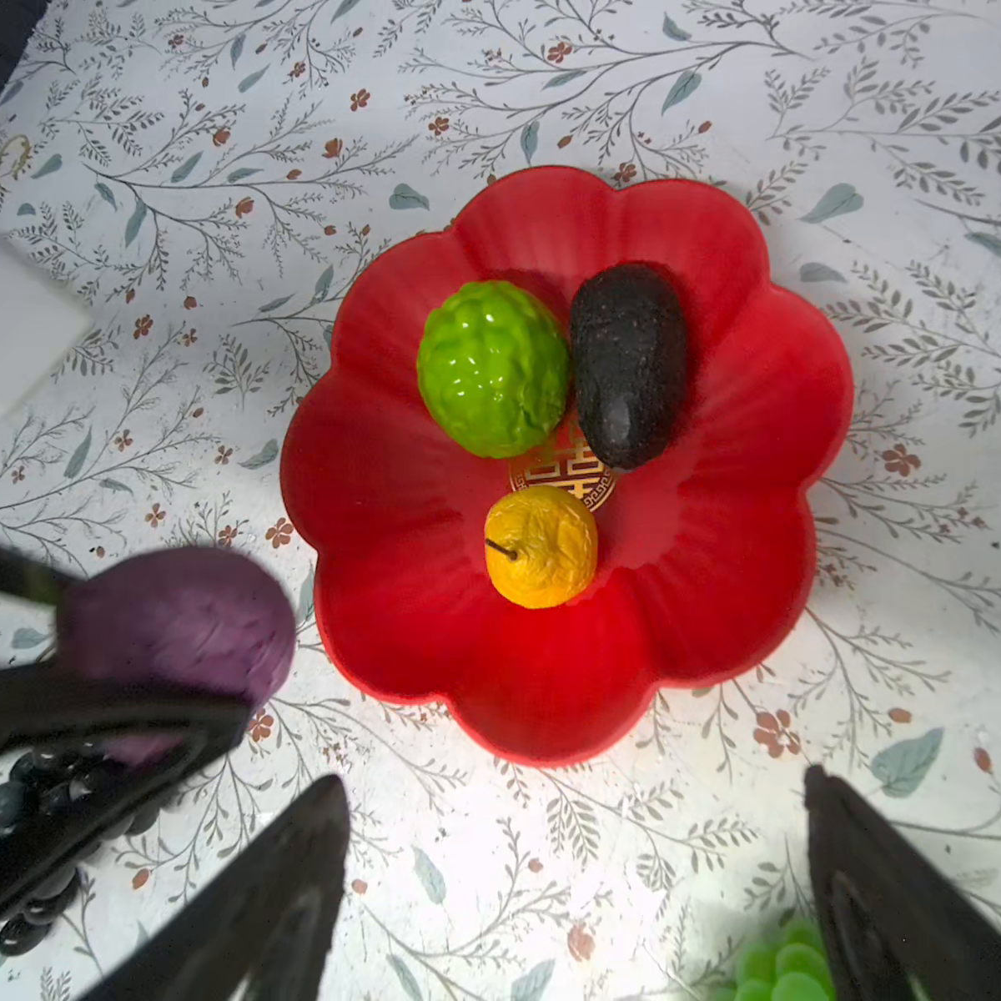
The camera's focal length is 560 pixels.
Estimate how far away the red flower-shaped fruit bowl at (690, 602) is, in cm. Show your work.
Physical span: about 24.4 cm
Edge pixels: (317, 619), (809, 305)
Span in the image = sqrt((809 - 317)^2 + (619 - 305)^2) = 584 px
Distance from the camera = focal length * physical span / span in the image = 560 * 24.4 / 584 = 23.4 cm
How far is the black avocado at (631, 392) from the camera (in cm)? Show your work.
Physical span: about 8.6 cm
Edge pixels: (625, 264), (635, 467)
Span in the image = sqrt((635 - 625)^2 + (467 - 264)^2) = 203 px
Distance from the camera = focal length * physical span / span in the image = 560 * 8.6 / 203 = 23.7 cm
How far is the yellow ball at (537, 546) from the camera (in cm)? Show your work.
Physical span: about 4.7 cm
Edge pixels: (486, 549), (596, 544)
Span in the image = sqrt((596 - 486)^2 + (549 - 544)^2) = 110 px
Distance from the camera = focal length * physical span / span in the image = 560 * 4.7 / 110 = 23.9 cm
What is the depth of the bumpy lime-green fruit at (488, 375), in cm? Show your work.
Physical span: about 6.9 cm
Edge pixels: (435, 420), (555, 319)
Span in the image = sqrt((555 - 435)^2 + (420 - 319)^2) = 157 px
Distance from the camera = focal length * physical span / span in the image = 560 * 6.9 / 157 = 24.6 cm
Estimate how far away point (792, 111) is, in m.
0.313
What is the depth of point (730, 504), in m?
0.249
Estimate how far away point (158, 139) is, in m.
0.438
